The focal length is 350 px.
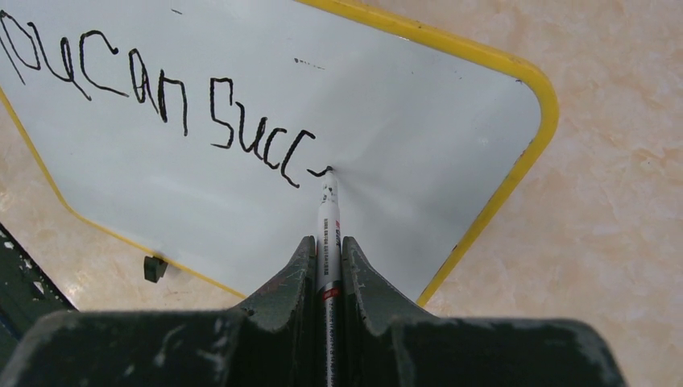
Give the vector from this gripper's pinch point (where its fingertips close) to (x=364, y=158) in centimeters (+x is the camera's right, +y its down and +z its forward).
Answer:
(1.5, -4.0, 3.0)

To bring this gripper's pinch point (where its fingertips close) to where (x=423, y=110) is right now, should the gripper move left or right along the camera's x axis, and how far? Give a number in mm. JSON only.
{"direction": "right", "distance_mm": 40}

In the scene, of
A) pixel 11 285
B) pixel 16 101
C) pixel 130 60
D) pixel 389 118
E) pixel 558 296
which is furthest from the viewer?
pixel 11 285

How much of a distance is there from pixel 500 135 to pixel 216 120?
0.149m

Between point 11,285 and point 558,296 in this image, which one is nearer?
point 558,296

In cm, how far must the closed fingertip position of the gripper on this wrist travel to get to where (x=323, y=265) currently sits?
4.6

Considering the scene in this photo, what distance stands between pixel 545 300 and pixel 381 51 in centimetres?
31.1

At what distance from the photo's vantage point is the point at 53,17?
7.56 inches

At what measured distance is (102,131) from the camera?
0.245 meters

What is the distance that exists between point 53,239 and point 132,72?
0.992ft

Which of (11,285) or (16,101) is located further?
(11,285)

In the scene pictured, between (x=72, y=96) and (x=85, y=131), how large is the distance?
2.9cm

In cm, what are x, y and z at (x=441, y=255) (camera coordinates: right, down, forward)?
(5.8, 3.5, 20.4)

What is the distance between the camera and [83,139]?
0.852ft

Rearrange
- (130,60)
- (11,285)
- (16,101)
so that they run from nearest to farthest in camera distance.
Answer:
1. (130,60)
2. (16,101)
3. (11,285)

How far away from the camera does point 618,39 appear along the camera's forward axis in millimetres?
344

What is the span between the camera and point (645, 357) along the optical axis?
32.6 centimetres

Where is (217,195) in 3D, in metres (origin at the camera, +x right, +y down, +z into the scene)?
(-0.087, 0.000, 0.244)

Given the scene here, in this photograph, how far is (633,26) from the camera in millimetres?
344

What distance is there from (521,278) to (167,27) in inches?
13.92

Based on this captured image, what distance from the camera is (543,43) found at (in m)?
0.351

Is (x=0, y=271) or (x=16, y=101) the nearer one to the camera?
(x=16, y=101)

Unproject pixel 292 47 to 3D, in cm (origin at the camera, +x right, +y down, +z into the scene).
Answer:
(-2.2, -6.6, 15.5)

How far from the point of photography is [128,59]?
0.193 metres

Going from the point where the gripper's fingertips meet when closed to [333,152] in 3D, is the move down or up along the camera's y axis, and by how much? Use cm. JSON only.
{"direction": "up", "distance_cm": 4.3}

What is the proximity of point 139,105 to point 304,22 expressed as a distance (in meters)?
0.129

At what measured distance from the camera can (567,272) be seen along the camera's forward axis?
0.337 m
